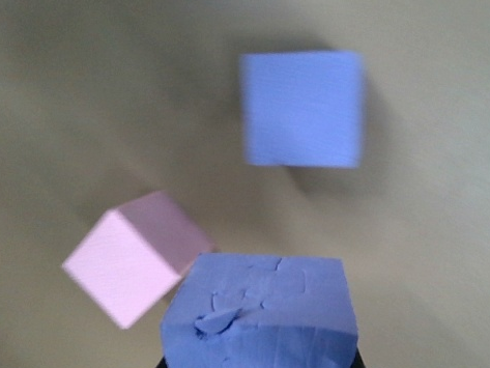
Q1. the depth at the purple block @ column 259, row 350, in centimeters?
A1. 12.2 cm

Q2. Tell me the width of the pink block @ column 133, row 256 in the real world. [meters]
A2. 0.085 m

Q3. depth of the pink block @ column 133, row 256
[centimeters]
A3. 25.2 cm

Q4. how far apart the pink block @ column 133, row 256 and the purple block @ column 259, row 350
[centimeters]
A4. 15.8 cm

